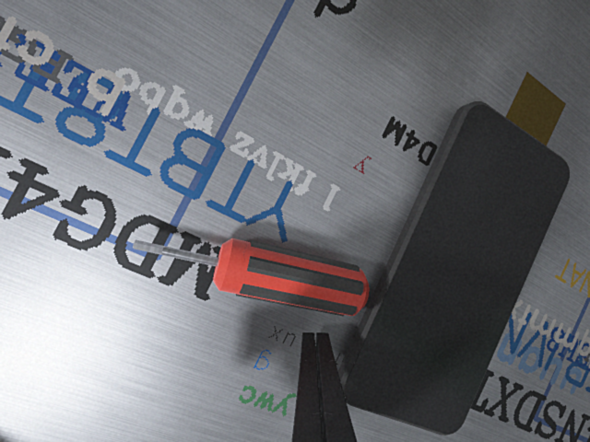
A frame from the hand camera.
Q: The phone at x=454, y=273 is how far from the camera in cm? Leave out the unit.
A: 15.2
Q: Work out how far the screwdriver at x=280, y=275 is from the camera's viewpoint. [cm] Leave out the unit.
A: 11.7
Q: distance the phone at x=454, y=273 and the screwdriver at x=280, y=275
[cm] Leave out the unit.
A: 9.0
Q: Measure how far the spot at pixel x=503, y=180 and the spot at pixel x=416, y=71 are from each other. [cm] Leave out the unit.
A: 6.9
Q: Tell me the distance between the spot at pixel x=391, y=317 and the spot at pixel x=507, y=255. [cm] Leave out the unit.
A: 7.0
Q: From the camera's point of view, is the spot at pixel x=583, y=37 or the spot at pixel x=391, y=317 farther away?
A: spot at pixel x=583, y=37
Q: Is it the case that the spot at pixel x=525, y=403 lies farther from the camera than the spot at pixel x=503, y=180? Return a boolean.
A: true
